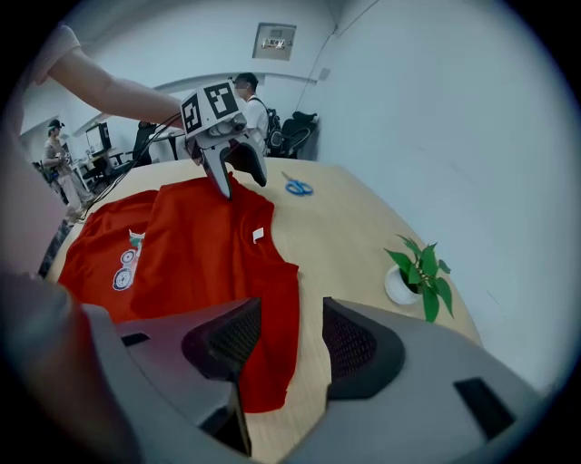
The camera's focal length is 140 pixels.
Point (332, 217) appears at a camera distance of 29.3 cm.
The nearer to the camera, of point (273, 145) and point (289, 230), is point (289, 230).
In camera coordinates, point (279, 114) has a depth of 151.7 cm.
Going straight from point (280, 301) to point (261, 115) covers 143.5 cm.
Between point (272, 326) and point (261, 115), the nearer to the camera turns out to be point (272, 326).
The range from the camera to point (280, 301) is 14.1 cm.
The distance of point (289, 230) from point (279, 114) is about 202.5 cm.
